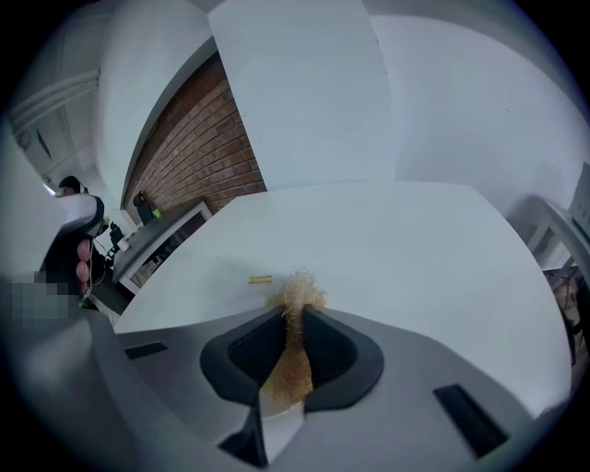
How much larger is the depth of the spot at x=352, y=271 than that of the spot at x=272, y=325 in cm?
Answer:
8.0 centimetres
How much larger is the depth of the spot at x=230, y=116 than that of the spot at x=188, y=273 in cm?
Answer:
25.6 centimetres
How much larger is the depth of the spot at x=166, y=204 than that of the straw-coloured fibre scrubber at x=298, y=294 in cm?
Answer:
113.2 centimetres
